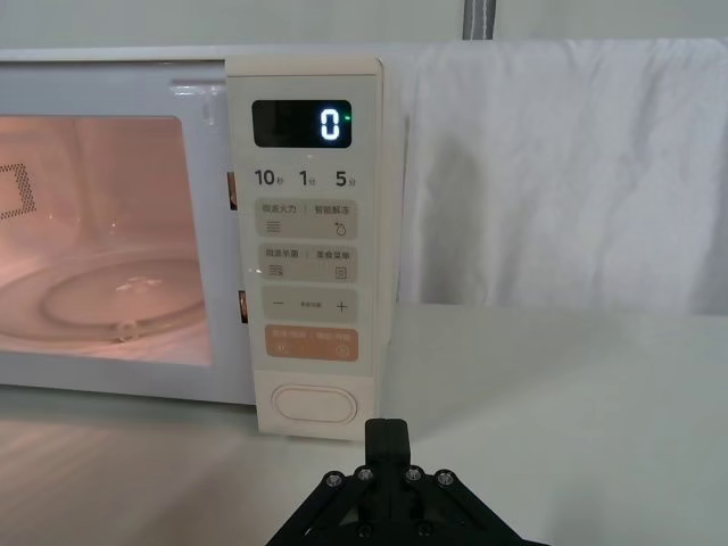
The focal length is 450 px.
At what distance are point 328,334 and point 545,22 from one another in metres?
0.601

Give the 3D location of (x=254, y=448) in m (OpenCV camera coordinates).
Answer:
(-0.077, 0.123, 0.317)

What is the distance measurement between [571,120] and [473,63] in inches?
5.38

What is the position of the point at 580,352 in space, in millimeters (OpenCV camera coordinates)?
(218, 76, 446)

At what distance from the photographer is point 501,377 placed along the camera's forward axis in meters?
0.404

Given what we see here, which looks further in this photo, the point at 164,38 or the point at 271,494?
the point at 164,38

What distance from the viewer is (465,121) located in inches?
21.65

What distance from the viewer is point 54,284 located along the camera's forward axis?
47.0cm

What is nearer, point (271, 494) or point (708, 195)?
point (271, 494)

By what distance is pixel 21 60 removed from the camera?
0.237 meters

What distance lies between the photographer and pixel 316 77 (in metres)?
0.224

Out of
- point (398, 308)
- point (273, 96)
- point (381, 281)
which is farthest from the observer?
point (398, 308)

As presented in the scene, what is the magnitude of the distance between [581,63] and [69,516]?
63.0 cm

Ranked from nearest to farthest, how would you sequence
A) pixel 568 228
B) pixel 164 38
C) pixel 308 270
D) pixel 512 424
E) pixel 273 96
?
pixel 273 96 < pixel 308 270 < pixel 512 424 < pixel 568 228 < pixel 164 38

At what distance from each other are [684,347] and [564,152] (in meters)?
0.257

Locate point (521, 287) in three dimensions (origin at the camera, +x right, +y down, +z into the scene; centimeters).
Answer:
(21.7, 1.5, 61.2)

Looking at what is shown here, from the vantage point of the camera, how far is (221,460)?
0.306m

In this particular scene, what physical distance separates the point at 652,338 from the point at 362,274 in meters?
0.382

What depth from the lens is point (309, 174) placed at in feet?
0.796

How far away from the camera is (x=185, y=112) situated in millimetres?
237

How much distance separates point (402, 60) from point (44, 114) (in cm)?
40.4

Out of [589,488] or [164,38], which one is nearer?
[589,488]

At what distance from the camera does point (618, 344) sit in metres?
0.461
